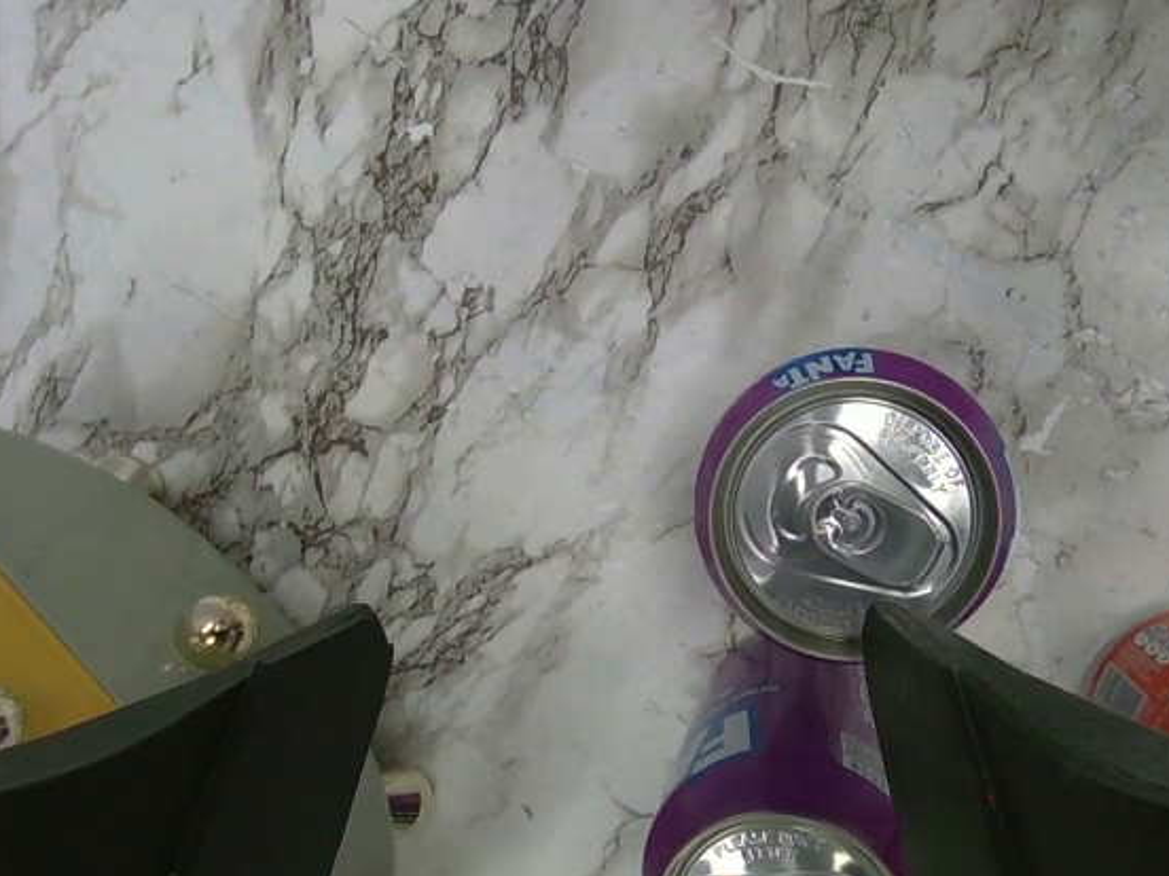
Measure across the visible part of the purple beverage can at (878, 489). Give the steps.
Actual size ≈ 6.0 cm
Edge pixels: (704, 555), (1002, 444)
Size in pixels = sqrt((1002 - 704)^2 + (555 - 444)^2) = 318 px
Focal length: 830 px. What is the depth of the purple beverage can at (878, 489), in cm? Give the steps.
Distance from the camera = focal length * actual size / size in pixels = 830 * 6.0 / 318 = 15.7 cm
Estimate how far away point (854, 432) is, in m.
0.154
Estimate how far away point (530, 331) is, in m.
0.280
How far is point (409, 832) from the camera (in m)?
0.318
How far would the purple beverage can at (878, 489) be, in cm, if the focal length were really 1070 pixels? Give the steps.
Distance from the camera = focal length * actual size / size in pixels = 1070 * 6.0 / 318 = 20.2 cm
